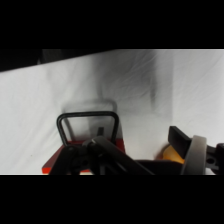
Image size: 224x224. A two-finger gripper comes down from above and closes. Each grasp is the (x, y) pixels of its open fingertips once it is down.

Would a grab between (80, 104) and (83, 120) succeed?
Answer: Yes

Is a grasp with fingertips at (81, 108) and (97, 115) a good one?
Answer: No

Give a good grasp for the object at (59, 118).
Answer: [[87, 103], [90, 119]]

